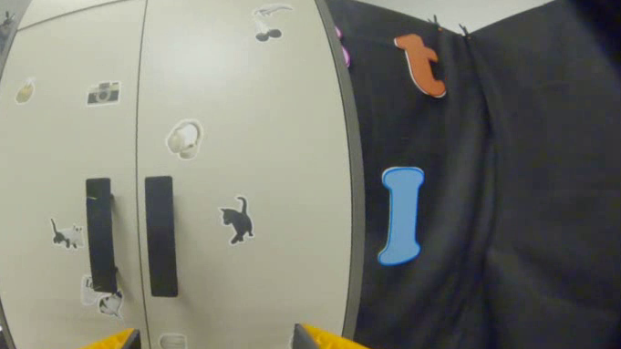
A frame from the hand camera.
Q: How distant is pixel (80, 99) from pixel (244, 40)? Use inches.
A: 9.1 inches
Q: Tell which is farther away: pixel (197, 308) or pixel (244, 40).
A: pixel (244, 40)
Q: Which object lies further away from the lens, pixel (175, 20) or pixel (80, 99)?
A: pixel (175, 20)
